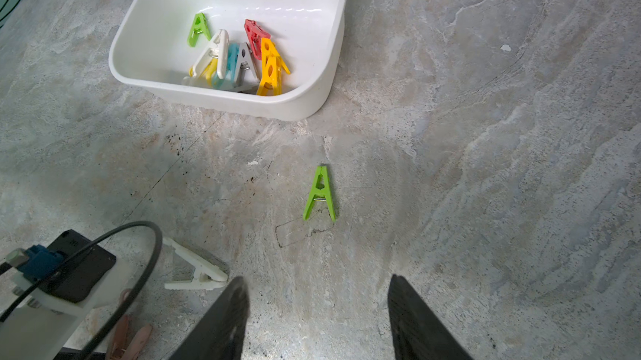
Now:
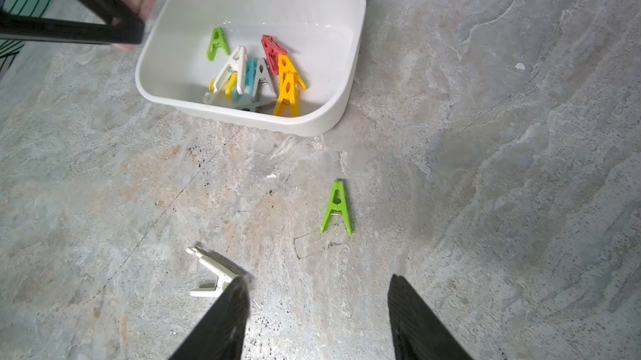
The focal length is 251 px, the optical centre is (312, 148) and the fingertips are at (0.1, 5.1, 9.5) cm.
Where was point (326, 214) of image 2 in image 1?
[309, 200]
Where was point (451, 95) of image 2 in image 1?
[437, 77]
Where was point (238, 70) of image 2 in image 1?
[218, 54]
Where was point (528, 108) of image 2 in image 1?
[514, 89]
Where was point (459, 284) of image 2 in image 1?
[446, 269]
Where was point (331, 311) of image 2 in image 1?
[314, 300]
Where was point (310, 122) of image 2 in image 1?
[292, 101]
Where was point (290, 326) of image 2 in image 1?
[270, 318]
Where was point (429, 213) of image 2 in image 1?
[415, 196]
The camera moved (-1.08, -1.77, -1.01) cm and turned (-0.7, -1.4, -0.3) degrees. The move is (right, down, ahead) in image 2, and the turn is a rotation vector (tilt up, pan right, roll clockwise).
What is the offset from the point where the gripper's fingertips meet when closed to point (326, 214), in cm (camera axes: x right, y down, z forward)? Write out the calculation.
In image 1: (309, 200)
Lens distortion: small
Corrected for the turn = (309, 200) rotated by (0.7, 1.4, 0.3) degrees = (315, 197)
Shift in y = 197 - 214 = -17 px
Pixels from centre = 197 - 148 = 49 px
Depth = (focal length × move down - pixels from centre × move ahead) / shift = (251 × (-1.77) - 49 × (-1.01)) / (-17) = (-444.27 - (-49.49)) / (-17) = -394.78 / (-17) = 23.2 cm
Right of the camera ≈ 1.3 cm
Down from the camera ≈ 5.7 cm
From the fingertips = (right, down, depth) - fingertips = (1.3, 5.7, 23.2) - (0.1, 5.1, 9.5) = (1.2, 0.6, 13.7) cm
Would closing now pinch that exact spot? no
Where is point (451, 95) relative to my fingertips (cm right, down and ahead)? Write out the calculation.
In image 1: (437, 77)
Lens distortion: small, but non-square pixels can throw off triangulation
Depth ≈ 25.8 cm
Right of the camera ≈ 14.2 cm
Down from the camera ≈ -5.1 cm
From the fingertips = (right, down, depth) - fingertips = (14.2, -5.1, 25.8) - (0.1, 5.1, 9.5) = (14.1, -10.2, 16.3) cm
Would closing now pinch that exact spot? no
